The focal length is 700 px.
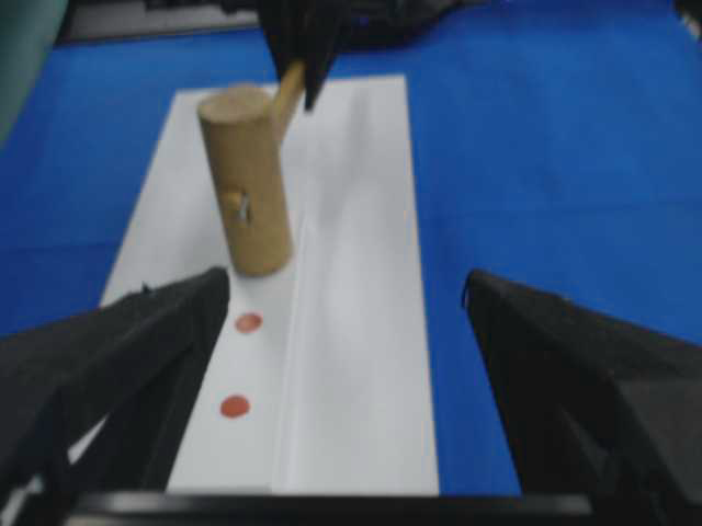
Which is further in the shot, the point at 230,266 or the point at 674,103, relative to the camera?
the point at 674,103

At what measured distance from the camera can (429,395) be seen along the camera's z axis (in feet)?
1.331

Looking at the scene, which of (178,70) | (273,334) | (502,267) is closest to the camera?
(273,334)

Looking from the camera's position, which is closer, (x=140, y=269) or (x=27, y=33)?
(x=140, y=269)

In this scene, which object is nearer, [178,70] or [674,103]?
[674,103]

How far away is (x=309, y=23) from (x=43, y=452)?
0.337 m

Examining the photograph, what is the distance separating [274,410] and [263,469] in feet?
0.119

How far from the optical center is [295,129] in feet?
2.020

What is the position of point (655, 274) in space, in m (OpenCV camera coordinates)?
(0.209, 0.010, 0.461)

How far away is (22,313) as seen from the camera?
489 mm

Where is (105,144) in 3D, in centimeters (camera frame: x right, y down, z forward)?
(-21.2, -10.5, 63.4)

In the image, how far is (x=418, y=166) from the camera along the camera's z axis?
0.567 meters

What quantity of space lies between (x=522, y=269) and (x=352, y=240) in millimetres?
121

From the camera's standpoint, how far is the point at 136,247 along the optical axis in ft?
1.719

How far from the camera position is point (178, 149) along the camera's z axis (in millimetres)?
612

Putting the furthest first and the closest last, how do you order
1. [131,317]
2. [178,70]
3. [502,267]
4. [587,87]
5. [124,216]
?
[178,70] > [587,87] > [124,216] > [502,267] > [131,317]

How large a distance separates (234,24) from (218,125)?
1.501ft

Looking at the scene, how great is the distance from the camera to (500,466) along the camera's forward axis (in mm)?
372

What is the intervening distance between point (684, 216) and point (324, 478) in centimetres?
32.0

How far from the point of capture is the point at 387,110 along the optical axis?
24.56 inches

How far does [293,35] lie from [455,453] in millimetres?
252

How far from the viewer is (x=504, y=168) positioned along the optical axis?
556 millimetres

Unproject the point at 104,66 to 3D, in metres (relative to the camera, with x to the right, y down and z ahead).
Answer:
(-0.249, -0.205, 0.739)
